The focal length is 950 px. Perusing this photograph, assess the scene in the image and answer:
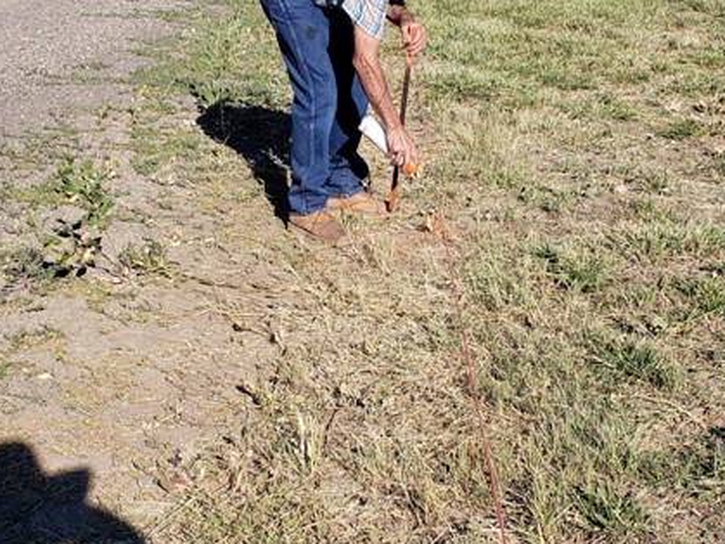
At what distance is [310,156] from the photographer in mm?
4800

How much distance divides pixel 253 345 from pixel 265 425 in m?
0.59

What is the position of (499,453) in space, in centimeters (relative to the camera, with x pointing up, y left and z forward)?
(-59, -45, 316)

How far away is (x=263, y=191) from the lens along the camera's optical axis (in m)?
5.50

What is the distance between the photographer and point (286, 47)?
181 inches

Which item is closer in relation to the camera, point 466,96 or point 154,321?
point 154,321

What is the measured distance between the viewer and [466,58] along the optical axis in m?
8.52

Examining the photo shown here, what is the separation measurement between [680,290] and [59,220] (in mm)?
3062

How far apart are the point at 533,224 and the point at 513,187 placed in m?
0.56

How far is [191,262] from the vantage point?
4.61 meters

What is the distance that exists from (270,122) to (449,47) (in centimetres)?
280

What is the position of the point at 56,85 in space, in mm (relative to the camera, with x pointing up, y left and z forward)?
(1486, 2442, 7498)

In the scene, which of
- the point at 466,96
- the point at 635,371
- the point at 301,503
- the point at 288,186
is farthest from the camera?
the point at 466,96

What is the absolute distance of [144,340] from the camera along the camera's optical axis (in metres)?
3.91

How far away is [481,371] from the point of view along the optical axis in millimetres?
3632

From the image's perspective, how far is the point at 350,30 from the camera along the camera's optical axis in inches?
186

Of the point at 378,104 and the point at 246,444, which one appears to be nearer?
the point at 246,444

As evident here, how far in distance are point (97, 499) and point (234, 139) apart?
12.1 feet

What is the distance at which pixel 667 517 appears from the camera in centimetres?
287

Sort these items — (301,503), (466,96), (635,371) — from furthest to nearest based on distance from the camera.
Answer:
(466,96) > (635,371) > (301,503)

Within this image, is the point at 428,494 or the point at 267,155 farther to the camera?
the point at 267,155

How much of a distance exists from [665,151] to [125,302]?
3.71 meters

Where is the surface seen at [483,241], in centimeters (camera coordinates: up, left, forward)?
(16, -61, 476)
